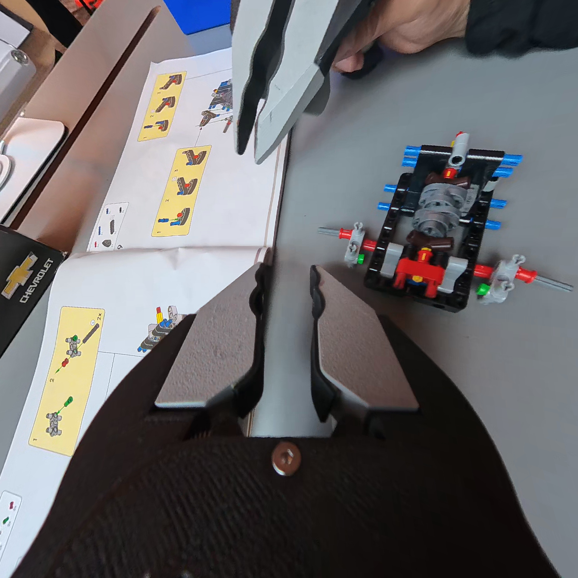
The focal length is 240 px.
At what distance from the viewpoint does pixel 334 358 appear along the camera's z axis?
0.08 metres

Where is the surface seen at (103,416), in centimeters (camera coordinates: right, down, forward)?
(-4.7, 3.2, 6.1)

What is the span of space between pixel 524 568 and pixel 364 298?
0.416 ft

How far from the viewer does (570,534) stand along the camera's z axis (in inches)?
4.13

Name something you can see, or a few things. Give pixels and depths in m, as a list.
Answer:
- open white instruction booklet [200,194]: 0.219 m
- grey tabletop [500,361]: 0.130 m

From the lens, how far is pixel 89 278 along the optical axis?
0.670 ft

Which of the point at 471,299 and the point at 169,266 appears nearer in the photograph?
the point at 471,299

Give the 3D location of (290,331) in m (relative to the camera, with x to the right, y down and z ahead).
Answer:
(0.001, 0.029, 0.165)

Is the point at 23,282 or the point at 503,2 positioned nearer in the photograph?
the point at 503,2

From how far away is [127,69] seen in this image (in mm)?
338

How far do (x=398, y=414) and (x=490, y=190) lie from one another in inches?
6.32

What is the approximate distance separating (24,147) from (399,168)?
0.49 m

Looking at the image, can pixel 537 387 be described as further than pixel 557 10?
No

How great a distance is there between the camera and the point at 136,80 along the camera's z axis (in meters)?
0.32

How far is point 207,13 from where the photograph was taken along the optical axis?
0.30 metres

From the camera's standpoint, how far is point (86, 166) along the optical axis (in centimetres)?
28.9

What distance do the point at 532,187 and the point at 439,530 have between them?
0.20m

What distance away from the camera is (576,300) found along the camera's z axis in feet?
0.43
